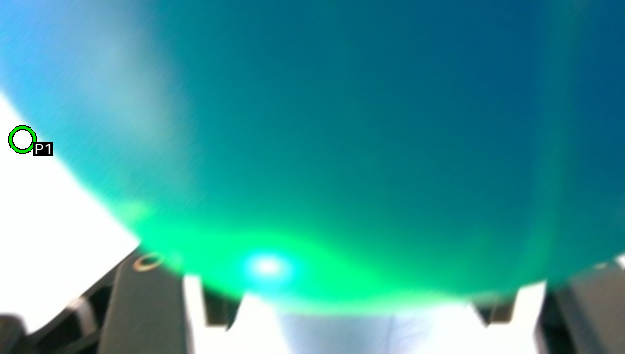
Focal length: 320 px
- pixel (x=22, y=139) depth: 251 millimeters
